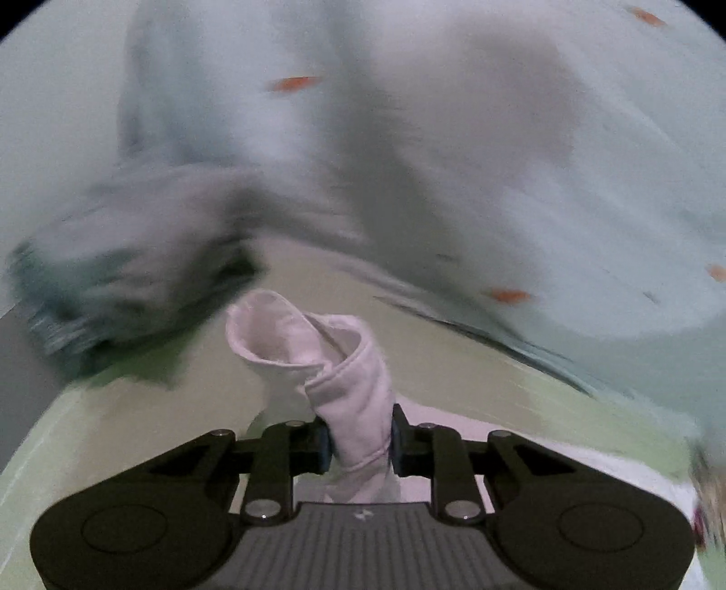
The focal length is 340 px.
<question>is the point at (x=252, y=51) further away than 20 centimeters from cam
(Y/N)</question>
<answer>Y.</answer>
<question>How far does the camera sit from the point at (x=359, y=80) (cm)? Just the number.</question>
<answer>36.9</answer>
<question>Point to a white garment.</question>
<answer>(x=318, y=363)</answer>
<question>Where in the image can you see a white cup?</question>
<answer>Not in the image.</answer>
